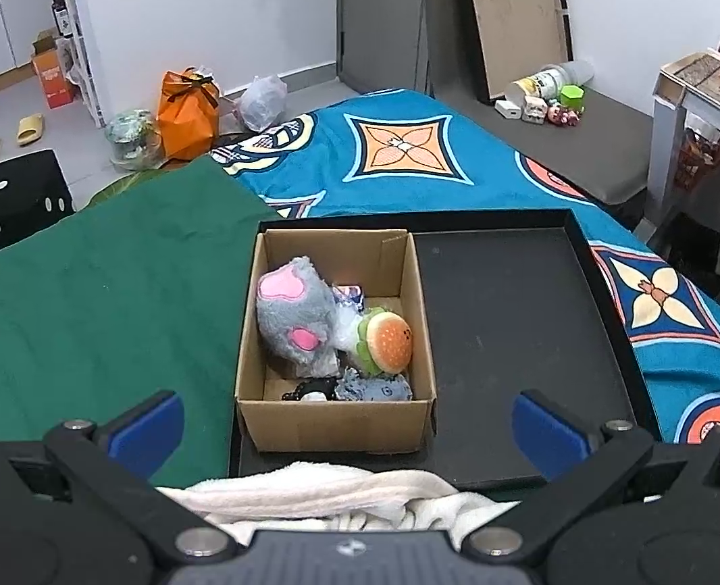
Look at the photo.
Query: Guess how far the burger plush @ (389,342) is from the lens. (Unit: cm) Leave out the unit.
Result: 45.3
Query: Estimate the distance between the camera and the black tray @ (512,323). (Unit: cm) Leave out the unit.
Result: 55.2
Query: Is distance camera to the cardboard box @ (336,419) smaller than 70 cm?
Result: yes
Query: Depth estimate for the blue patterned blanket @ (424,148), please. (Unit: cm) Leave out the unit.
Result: 78.4
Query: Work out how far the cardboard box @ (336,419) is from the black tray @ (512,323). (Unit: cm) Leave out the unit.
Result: 26.2
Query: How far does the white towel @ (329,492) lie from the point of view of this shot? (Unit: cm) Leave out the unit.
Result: 33.5
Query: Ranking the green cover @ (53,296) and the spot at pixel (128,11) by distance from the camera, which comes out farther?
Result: spot at pixel (128,11)
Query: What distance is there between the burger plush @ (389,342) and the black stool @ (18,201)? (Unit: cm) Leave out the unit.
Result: 111.7
